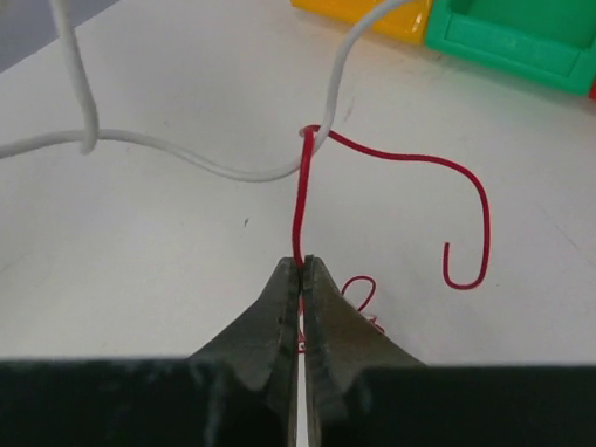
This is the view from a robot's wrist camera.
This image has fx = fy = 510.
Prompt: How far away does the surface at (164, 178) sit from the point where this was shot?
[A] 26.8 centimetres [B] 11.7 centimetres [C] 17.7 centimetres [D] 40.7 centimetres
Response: [D] 40.7 centimetres

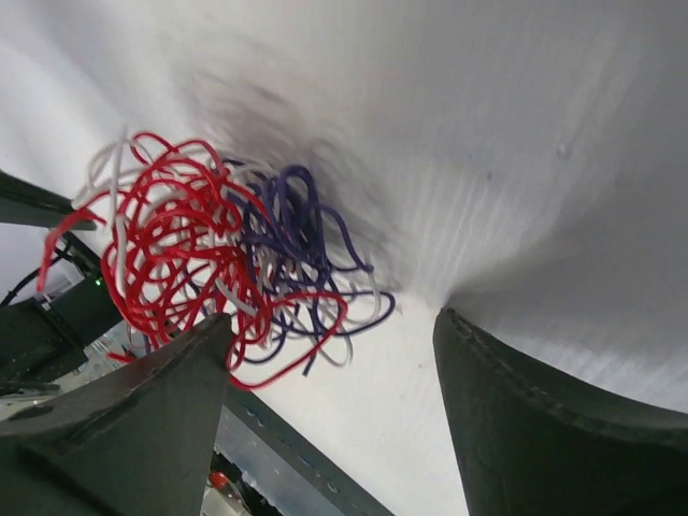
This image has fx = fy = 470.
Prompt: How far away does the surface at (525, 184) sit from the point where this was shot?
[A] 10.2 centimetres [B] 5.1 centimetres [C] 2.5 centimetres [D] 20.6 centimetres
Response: [A] 10.2 centimetres

